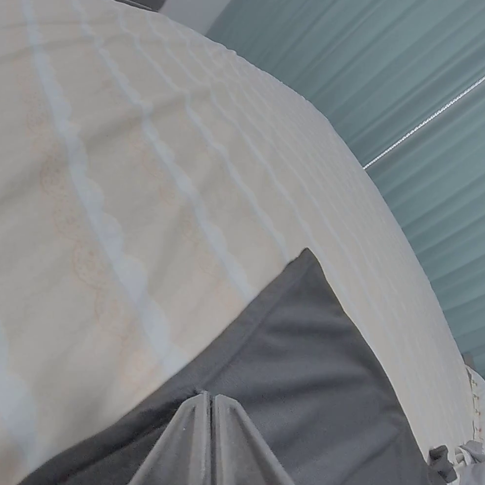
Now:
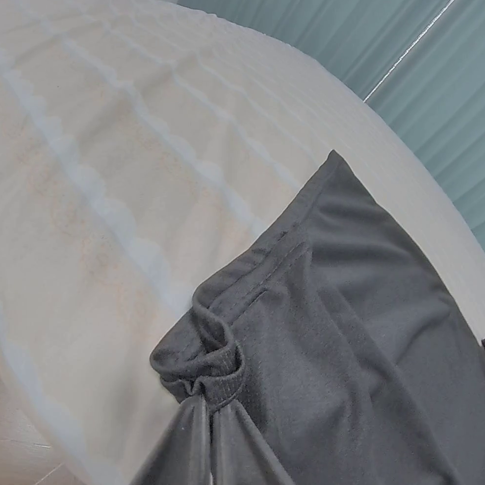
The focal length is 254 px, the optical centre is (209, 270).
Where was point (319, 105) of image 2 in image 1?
[314, 174]
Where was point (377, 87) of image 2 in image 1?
[383, 155]
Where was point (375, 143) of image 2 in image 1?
[364, 222]
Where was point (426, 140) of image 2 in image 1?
[421, 215]
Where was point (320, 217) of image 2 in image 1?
[265, 342]
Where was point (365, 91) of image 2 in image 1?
[369, 157]
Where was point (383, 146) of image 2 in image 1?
[371, 225]
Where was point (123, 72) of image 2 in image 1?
[79, 110]
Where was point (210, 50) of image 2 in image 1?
[208, 93]
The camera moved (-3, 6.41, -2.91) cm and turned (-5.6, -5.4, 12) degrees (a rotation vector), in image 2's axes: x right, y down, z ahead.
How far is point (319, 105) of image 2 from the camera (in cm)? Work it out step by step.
In image 1: (314, 174)
Lens distortion: too large to triangulate
Depth ~ 40.5 cm
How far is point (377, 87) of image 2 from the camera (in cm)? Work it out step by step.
In image 1: (383, 155)
Lens distortion: too large to triangulate
Depth ~ 106.7 cm
